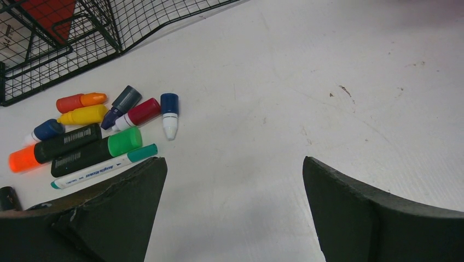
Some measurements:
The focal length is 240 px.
(1) Would a small rightward shift of the gripper, as seen by the wrist camera, take it toward or away from the teal cap at [145, 152]?
Solution: away from
(2) To slide the teal cap at [145, 152] to the nearest side edge of the photo, which way should it move, right or left?
Solution: left
